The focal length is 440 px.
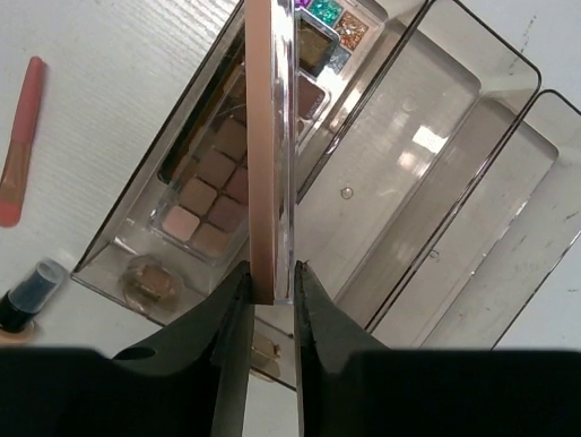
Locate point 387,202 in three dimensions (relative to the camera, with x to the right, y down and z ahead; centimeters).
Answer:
(6.8, -1.1, 31.0)

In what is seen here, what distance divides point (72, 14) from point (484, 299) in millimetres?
340

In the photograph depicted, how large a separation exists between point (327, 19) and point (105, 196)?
0.18 metres

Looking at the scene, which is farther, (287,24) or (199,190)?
(199,190)

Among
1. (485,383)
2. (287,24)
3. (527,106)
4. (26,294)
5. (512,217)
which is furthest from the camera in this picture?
(512,217)

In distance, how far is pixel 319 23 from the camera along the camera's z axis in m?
0.25

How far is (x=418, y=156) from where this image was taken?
1.001 ft

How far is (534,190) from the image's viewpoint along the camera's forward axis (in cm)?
32.2

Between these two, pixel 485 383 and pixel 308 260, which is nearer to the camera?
pixel 485 383

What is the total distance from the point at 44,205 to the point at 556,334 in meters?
0.39

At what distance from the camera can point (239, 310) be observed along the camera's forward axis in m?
0.10

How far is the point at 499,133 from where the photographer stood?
1.008ft

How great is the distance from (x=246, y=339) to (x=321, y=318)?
0.088ft

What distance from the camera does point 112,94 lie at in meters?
0.27

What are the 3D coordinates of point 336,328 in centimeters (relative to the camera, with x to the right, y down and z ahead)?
(0.9, 2.2, 9.0)

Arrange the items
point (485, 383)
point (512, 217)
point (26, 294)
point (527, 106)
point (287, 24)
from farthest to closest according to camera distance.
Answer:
1. point (512, 217)
2. point (26, 294)
3. point (527, 106)
4. point (287, 24)
5. point (485, 383)

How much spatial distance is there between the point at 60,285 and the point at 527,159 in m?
0.34

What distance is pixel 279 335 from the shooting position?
1.031ft

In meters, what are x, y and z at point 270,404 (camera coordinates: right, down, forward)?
(-0.015, 0.142, 0.335)

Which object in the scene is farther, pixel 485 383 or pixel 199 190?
pixel 199 190

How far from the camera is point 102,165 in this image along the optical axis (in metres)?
0.28

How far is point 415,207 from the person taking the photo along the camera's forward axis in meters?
0.31

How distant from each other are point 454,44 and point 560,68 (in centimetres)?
9.3
